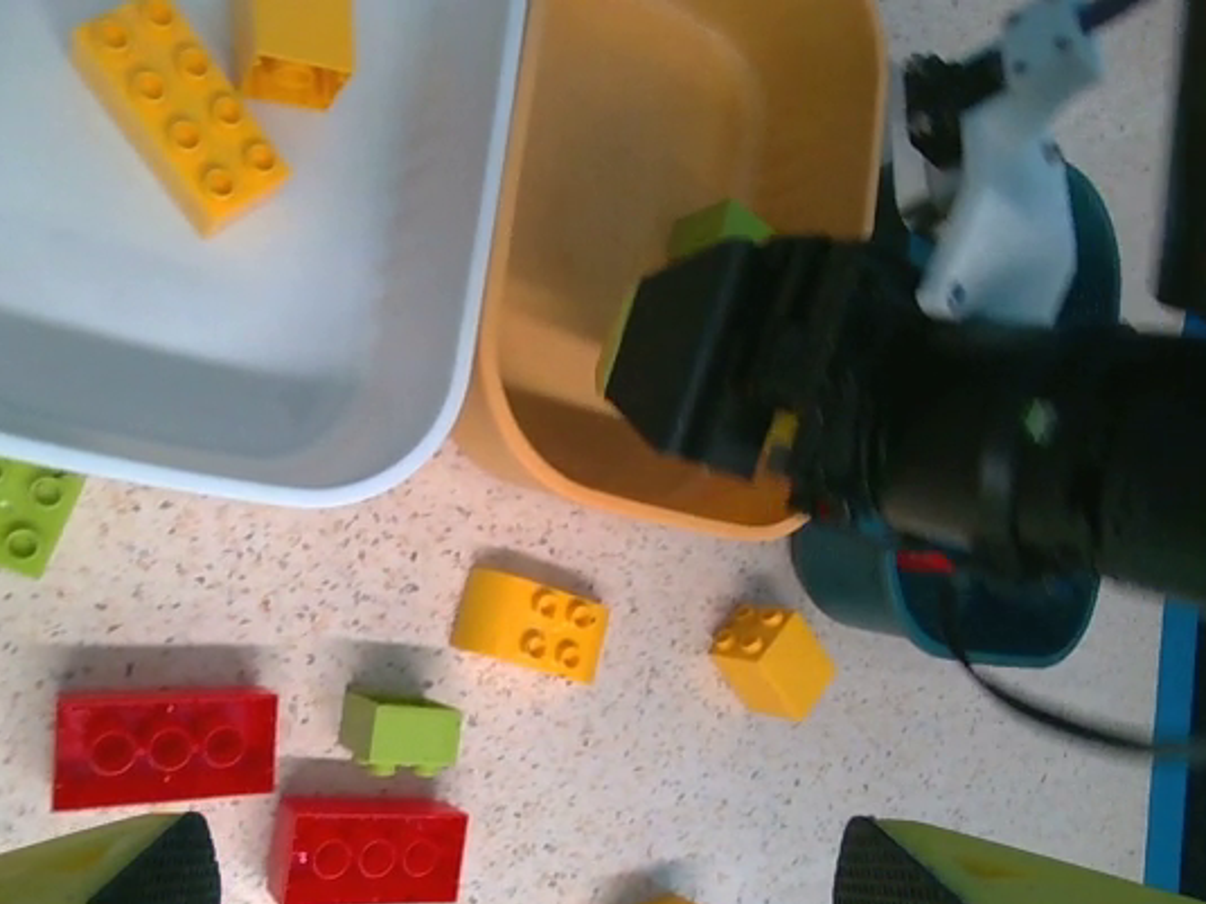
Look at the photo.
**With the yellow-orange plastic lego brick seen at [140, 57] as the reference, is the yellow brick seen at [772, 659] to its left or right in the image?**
Right.

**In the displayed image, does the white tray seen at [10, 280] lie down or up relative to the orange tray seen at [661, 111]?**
Down.

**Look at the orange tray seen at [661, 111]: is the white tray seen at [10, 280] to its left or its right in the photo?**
Left.

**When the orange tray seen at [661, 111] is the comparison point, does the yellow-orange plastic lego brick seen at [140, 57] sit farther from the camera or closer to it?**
Closer.

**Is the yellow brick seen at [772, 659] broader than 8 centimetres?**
Nope.

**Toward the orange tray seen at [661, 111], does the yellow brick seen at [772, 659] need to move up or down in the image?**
Up.

